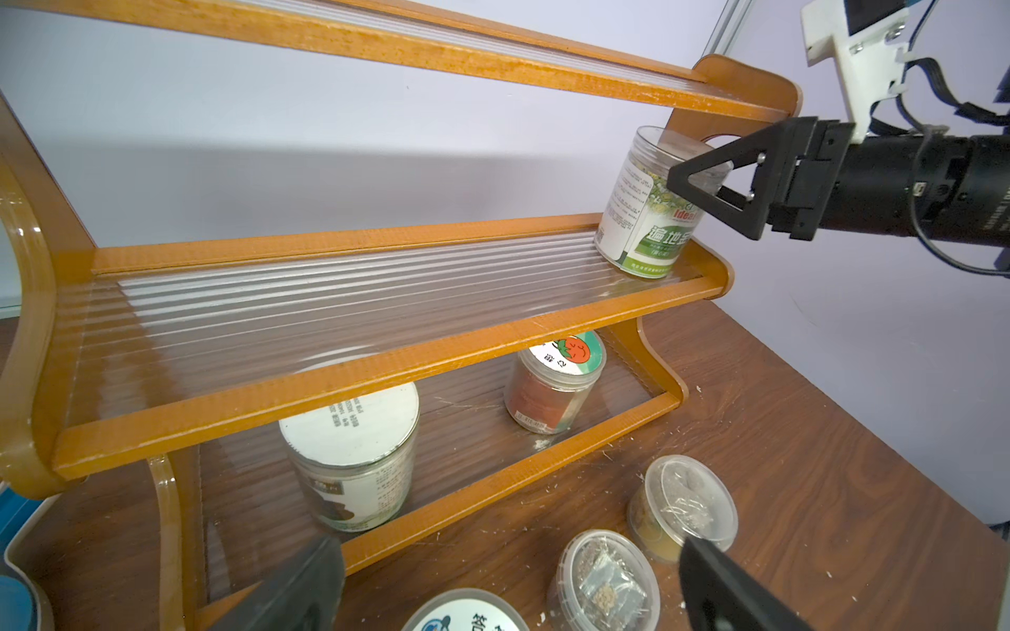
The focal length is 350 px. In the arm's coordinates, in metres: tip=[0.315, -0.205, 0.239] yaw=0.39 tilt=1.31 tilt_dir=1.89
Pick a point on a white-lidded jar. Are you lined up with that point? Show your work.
White-lidded jar: at (635, 229)
Going straight down, the gripper lands: below the picture
Offset right in the picture ≈ 0.126 m
Offset up in the picture ≈ 0.256 m
Picture right, in the arm's axes = (cos(yaw), sin(yaw)) = (cos(0.39), sin(0.39)) = (0.925, 0.380)
Picture up, in the arm's axes = (-sin(yaw), cos(yaw)) = (-0.380, 0.925)
Move = offset right × picture right + offset up × picture up = 0.126 × (0.925, 0.380) + 0.256 × (-0.380, 0.925) = (0.019, 0.285) m
New position = tip + move = (0.315, -0.205) + (0.019, 0.285) = (0.334, 0.080) m
Length of the move = √(0.019² + 0.285²) = 0.286 m
Lined up (within 0.02 m)? 0.286 ≥ 0.02, so no
